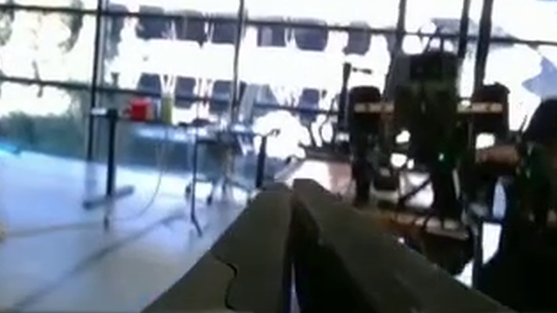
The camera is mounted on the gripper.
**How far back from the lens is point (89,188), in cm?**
Around 540.3 cm

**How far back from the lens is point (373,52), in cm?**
Around 503.1 cm

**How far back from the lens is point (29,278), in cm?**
Around 347.2 cm

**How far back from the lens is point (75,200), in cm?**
Around 507.5 cm

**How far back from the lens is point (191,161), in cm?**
Around 539.2 cm

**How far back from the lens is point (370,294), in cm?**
Around 6.6 cm

